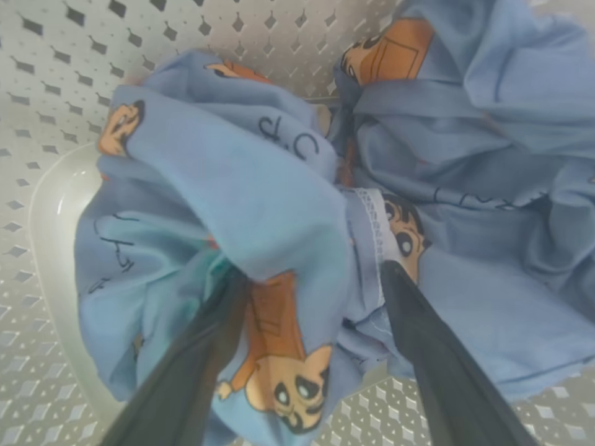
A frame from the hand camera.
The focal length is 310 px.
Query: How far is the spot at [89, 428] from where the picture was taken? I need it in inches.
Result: 7.0 inches
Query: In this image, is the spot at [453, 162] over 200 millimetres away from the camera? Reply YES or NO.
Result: NO
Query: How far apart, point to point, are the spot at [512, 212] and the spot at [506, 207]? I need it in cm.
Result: 0.4 centimetres
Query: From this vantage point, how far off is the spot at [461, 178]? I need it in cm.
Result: 13.7 centimetres
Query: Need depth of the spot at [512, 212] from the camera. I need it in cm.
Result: 12.9 centimetres
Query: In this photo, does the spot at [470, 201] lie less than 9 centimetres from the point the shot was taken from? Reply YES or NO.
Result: NO
